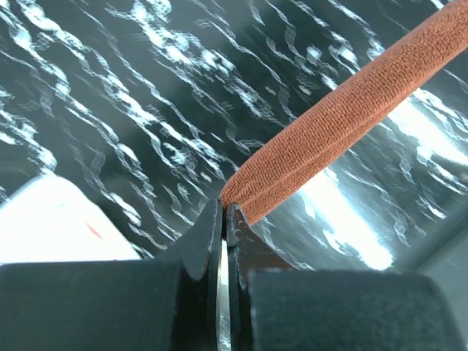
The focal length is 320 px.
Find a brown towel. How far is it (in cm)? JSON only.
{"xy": [343, 117], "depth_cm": 13.8}
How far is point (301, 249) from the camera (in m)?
0.460
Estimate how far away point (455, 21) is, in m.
0.135
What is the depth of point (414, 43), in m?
0.137
